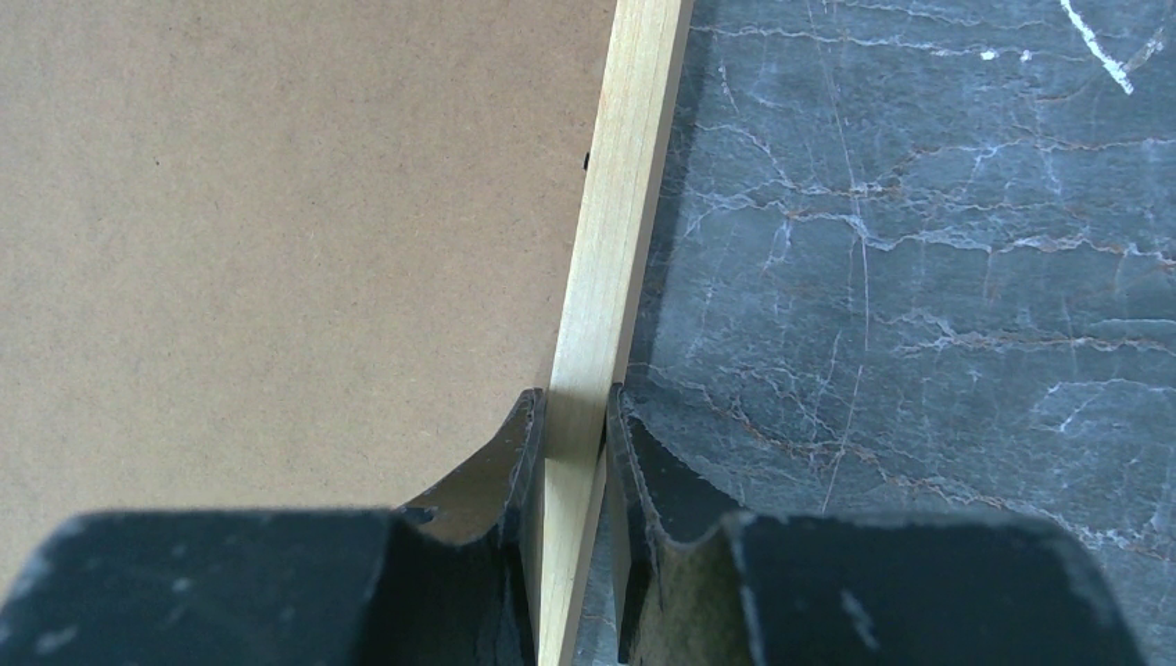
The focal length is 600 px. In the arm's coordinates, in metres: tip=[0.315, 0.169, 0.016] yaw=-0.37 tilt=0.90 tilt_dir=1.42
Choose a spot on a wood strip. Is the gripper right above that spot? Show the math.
Wood strip: at (646, 68)
Going straight down, the gripper lands at: (578, 402)
Error right in the picture: about 0.019 m
Error up in the picture: about 0.078 m
Picture right, in the arm's axes = (cos(yaw), sin(yaw)) = (cos(-0.37), sin(-0.37)) = (0.932, -0.362)
Picture up, in the arm's axes = (-sin(yaw), cos(yaw)) = (0.362, 0.932)
Move = error right * picture right + error up * picture up = 0.019 * (0.932, -0.362) + 0.078 * (0.362, 0.932) = (0.046, 0.066) m
New position = tip + move = (0.315, 0.169) + (0.046, 0.066) = (0.361, 0.235) m
Distance to move = sqrt(0.046^2 + 0.066^2) = 0.080 m
Lined up (within 0.02 m)? 0.080 >= 0.02, so no
